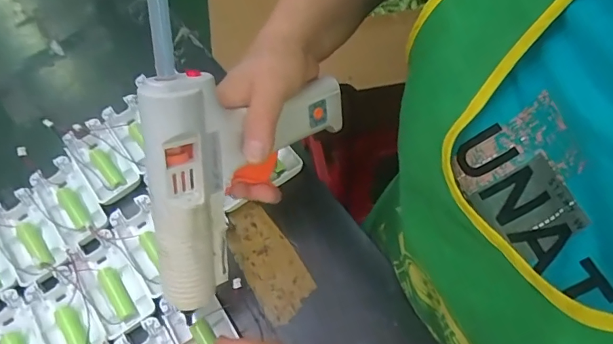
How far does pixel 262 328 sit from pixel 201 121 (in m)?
0.192

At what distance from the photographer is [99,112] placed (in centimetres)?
48.3

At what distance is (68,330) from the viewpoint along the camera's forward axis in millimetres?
379

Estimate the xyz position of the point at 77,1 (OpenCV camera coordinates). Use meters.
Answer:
(-0.318, -0.237, 0.625)

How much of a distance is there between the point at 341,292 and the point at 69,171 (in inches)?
11.77

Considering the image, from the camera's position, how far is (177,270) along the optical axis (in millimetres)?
320

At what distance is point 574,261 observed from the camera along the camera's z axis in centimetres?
22.3

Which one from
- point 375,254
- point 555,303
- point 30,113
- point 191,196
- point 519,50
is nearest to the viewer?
point 555,303

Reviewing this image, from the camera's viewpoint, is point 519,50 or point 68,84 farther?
point 68,84

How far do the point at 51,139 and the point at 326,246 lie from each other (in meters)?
0.304

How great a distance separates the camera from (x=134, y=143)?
476 mm

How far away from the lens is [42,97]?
1.652 feet

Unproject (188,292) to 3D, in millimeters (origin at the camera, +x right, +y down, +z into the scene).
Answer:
(-86, 88, 328)

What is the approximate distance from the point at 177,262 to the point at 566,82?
0.262 m

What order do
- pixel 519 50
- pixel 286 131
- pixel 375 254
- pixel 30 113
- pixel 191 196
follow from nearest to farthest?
pixel 519 50 → pixel 191 196 → pixel 286 131 → pixel 375 254 → pixel 30 113

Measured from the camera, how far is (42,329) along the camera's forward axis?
1.250 feet

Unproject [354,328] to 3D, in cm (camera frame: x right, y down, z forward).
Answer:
(4.0, 13.1, 37.6)

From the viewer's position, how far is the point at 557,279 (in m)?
0.228

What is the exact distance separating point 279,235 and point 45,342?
214 mm

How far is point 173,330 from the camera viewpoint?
0.378m

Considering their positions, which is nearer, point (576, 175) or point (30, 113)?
point (576, 175)

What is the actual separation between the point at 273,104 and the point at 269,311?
0.187 meters

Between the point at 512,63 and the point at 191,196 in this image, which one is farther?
the point at 191,196
